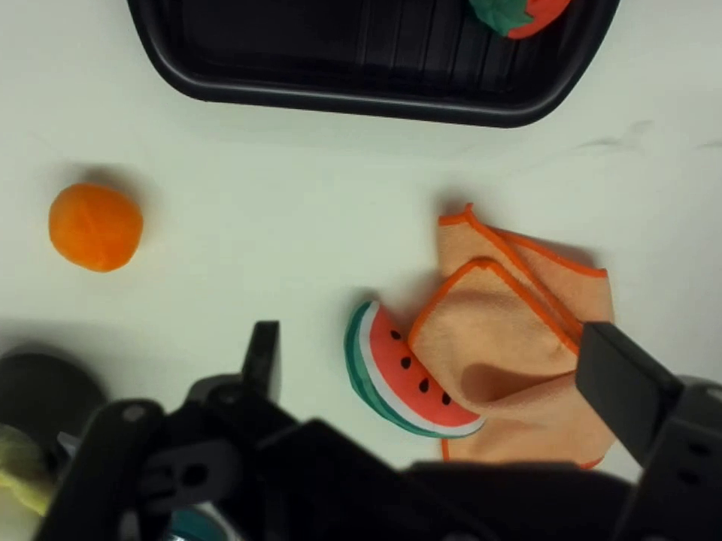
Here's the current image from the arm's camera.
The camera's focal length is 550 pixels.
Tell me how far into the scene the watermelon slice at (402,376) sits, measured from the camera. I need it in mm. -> About 389 millimetres
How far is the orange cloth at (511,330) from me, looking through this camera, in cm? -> About 38.7 centimetres
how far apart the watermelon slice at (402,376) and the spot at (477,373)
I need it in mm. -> About 55 millimetres
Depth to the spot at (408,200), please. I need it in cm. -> About 37.2 centimetres
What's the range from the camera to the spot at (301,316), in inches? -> About 16.1 inches
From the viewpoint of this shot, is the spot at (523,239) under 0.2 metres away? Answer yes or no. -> No
